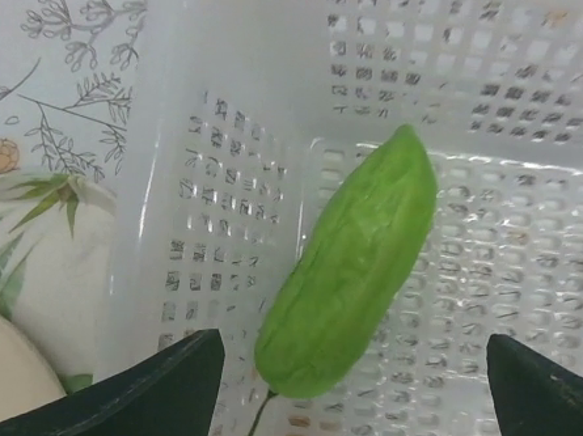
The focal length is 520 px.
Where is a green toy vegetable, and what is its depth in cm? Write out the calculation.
Position in the image: (332, 304)
Edge pixels: (291, 275), (378, 322)
Size in the image = √((378 - 291)² + (322 - 275)²) = 99 px
True size ≈ 4.2 cm
Depth = focal length · true size / size in the image = 520 · 4.2 / 99 = 22.1 cm
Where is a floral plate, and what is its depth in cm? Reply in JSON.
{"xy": [29, 235], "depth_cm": 25.8}
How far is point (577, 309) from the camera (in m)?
0.252
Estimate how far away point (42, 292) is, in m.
0.257
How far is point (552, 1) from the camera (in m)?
0.159
